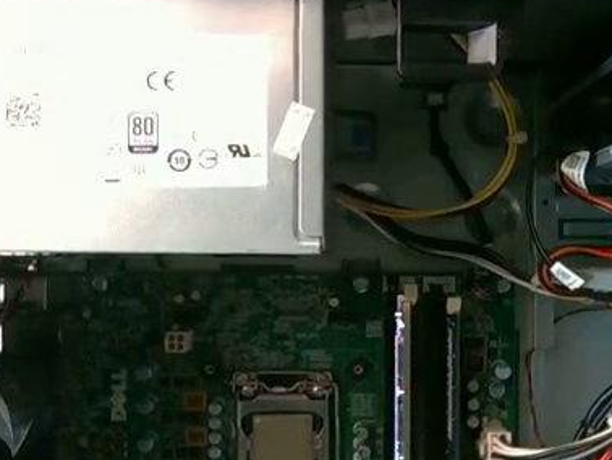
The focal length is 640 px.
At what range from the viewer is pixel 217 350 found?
12.83 inches

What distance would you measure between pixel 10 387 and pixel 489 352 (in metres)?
0.217

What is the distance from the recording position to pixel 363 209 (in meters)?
0.310

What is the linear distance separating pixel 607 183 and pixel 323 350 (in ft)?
0.521

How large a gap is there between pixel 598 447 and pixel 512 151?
133mm

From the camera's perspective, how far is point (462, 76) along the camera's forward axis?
0.187m

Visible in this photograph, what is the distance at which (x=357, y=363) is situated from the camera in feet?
1.053

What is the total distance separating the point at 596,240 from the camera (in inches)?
12.55

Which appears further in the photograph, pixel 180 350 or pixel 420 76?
pixel 180 350

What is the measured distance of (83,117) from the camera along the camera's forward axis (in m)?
0.190

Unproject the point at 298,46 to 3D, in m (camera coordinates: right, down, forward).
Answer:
(-0.002, -0.052, 0.186)

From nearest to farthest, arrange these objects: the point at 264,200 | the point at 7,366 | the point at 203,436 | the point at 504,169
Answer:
the point at 264,200 → the point at 7,366 → the point at 504,169 → the point at 203,436

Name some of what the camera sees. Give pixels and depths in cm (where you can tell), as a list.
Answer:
- processor socket (282, 446): 31.5 cm
- power supply (93, 115): 18.9 cm
- ram (402, 408)

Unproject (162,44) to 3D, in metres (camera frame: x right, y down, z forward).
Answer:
(-0.040, -0.052, 0.189)

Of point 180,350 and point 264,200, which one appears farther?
point 180,350

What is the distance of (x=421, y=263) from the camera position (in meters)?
0.325

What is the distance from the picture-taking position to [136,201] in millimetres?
187

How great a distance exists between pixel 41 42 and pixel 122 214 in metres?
0.054
